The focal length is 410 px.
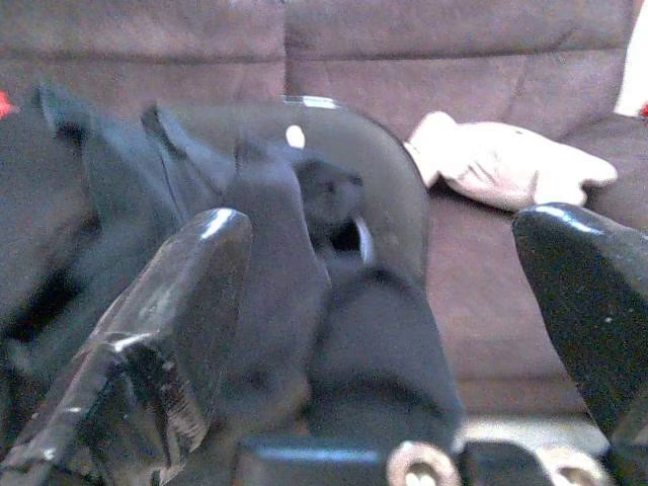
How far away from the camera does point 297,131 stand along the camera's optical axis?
0.49 m

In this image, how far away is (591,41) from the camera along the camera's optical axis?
39.18 inches

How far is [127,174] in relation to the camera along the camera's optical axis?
0.656ft

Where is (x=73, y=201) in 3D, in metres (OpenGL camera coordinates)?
(-0.120, 0.019, -0.196)

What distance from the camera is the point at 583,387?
2.93 inches

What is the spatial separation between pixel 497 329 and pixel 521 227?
636 millimetres

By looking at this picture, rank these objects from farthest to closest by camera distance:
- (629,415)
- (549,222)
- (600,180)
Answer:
(600,180) → (549,222) → (629,415)

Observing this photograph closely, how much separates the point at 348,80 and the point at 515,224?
1.02 m

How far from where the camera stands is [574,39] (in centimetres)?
99.4

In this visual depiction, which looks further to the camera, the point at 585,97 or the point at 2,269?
the point at 585,97

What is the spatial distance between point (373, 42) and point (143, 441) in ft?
3.63

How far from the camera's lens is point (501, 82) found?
1.01 m

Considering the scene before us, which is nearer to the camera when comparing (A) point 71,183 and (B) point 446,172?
(A) point 71,183

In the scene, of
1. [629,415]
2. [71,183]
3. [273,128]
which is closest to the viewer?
[629,415]

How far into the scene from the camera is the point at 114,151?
0.662 feet

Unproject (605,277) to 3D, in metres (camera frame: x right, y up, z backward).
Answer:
(0.049, -0.006, -0.069)

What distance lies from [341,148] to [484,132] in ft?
1.62

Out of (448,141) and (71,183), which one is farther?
(448,141)

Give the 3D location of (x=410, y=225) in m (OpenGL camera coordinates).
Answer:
(0.095, 0.017, -0.438)

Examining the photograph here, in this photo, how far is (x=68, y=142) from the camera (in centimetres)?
22.3

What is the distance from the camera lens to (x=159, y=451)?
6.2 centimetres

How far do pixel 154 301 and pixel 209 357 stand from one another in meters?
0.02

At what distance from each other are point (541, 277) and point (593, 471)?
4.2cm
